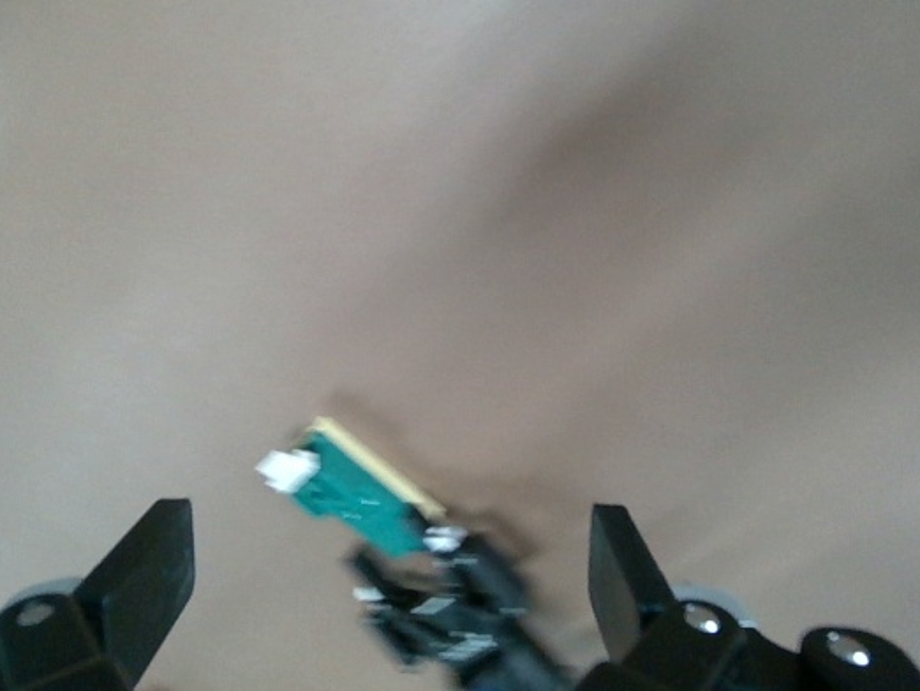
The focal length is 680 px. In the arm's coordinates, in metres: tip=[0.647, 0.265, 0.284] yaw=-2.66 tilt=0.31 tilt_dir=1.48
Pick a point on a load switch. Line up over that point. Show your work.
Load switch: pixel (346, 483)
Where the gripper would land: (499, 197)
Offset right in the picture ≈ -0.102 m
Offset up in the picture ≈ -0.201 m
Picture right, in the arm's axes = (cos(yaw), sin(yaw)) = (cos(-2.66), sin(-2.66)) = (-0.886, -0.463)
Picture up, in the arm's axes = (-sin(yaw), cos(yaw)) = (0.463, -0.886)
Move = offset right · picture right + offset up · picture up = -0.102 · (-0.886, -0.463) + (-0.201) · (0.463, -0.886) = (-0.003, 0.225) m
Target = tip + move = (0.647, 0.265) + (-0.003, 0.225) = (0.644, 0.490) m
Length of the move = √((-0.003)² + 0.225²) = 0.225 m
Lined up already (within 0.02 m)? 0.225 ≥ 0.02, so no
